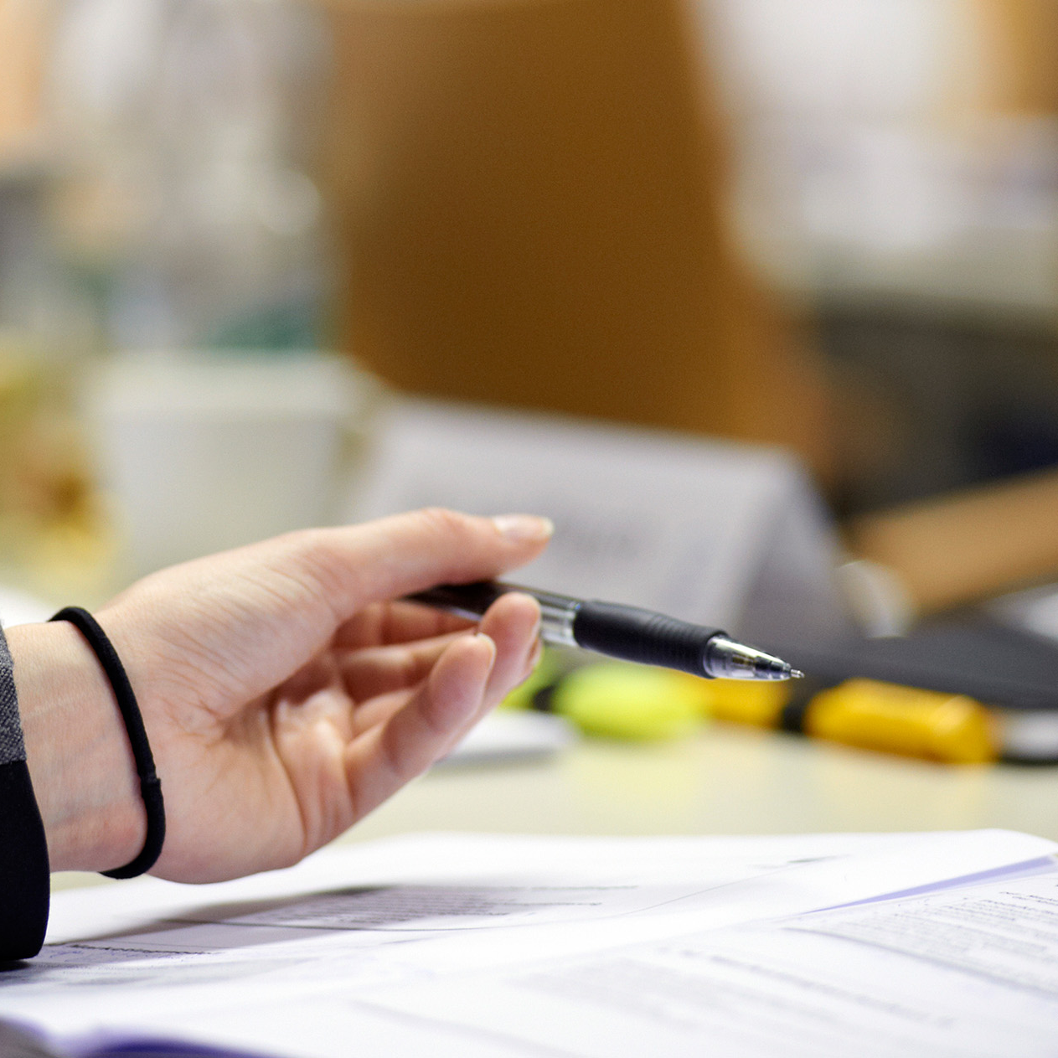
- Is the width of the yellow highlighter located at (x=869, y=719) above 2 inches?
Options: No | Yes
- No
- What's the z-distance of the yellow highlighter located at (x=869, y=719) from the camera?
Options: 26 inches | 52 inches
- 26 inches
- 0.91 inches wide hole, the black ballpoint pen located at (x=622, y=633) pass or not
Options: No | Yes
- Yes
